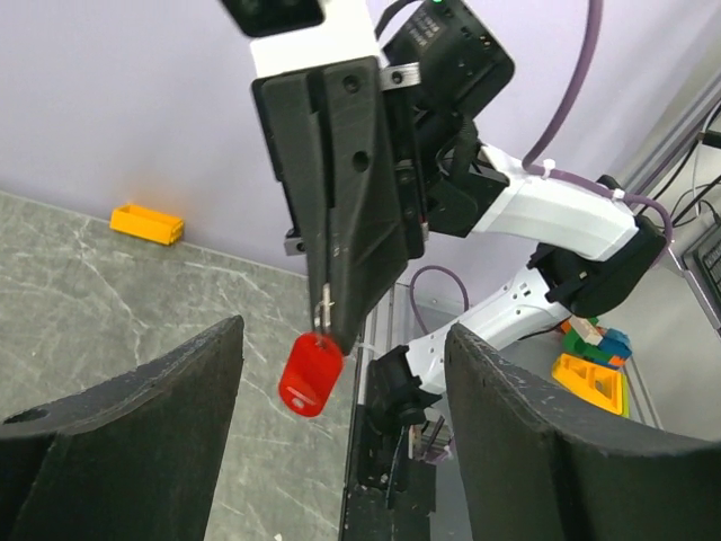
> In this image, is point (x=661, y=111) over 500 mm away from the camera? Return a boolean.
true
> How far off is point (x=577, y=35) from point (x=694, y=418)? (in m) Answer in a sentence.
As the crow flies, point (x=694, y=418) to point (x=577, y=35) is 1.22 m.
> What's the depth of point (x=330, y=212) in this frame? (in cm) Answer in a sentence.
Along the camera's viewing axis, point (x=330, y=212) is 21 cm out.
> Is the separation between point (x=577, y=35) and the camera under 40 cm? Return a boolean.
false
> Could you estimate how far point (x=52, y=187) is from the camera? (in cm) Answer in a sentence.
From the viewpoint of this photo, point (x=52, y=187) is 83 cm away.
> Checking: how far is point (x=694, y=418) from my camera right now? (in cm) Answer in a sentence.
Point (x=694, y=418) has a depth from the camera of 136 cm.
